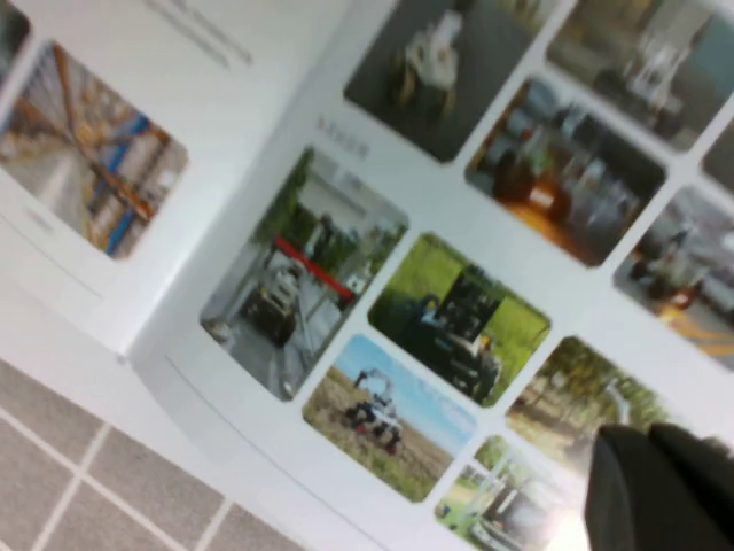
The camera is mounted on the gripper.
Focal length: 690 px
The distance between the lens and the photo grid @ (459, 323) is 172 mm.
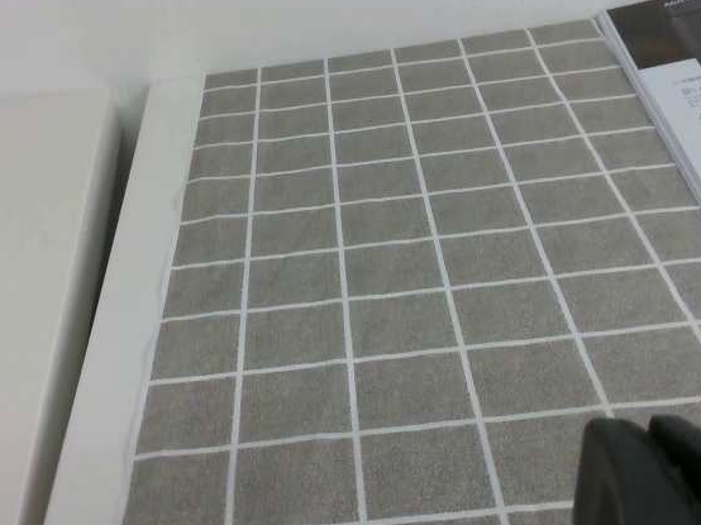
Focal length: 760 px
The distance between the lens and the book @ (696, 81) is 464 mm.
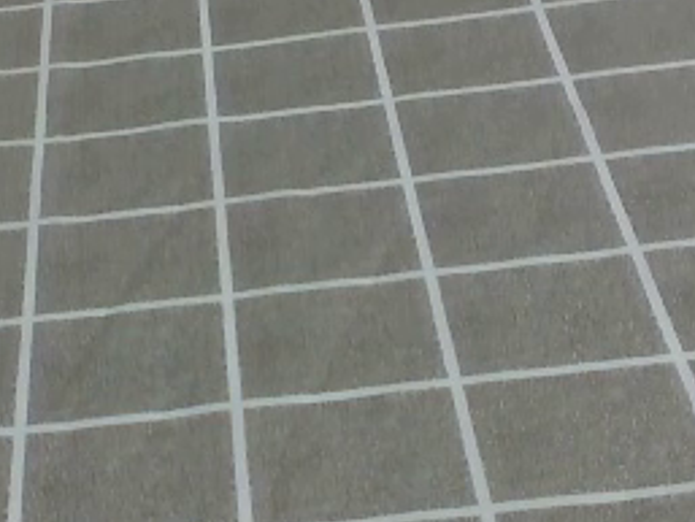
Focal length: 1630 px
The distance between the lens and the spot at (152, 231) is 413 mm.
